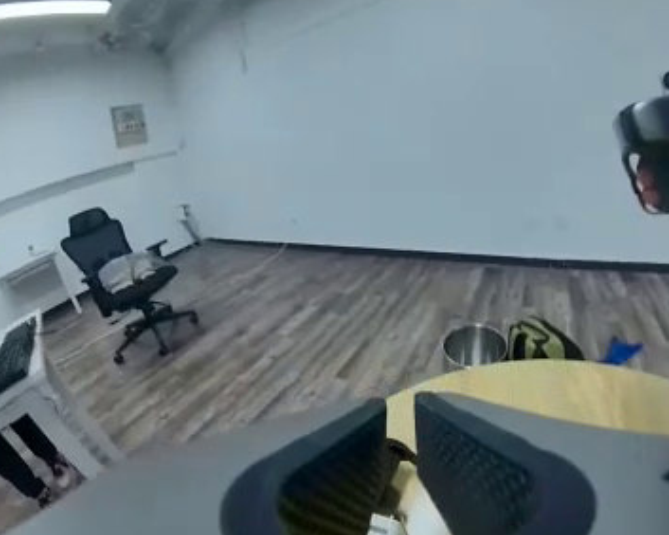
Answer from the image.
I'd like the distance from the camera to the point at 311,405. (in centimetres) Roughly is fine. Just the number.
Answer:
133
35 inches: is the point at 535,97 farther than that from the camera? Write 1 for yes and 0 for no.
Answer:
1
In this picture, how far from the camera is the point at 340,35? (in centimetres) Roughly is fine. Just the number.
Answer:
207
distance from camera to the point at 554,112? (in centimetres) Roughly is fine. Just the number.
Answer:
141
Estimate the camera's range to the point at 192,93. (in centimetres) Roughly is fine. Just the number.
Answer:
357
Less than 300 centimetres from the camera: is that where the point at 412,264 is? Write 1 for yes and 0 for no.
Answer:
1
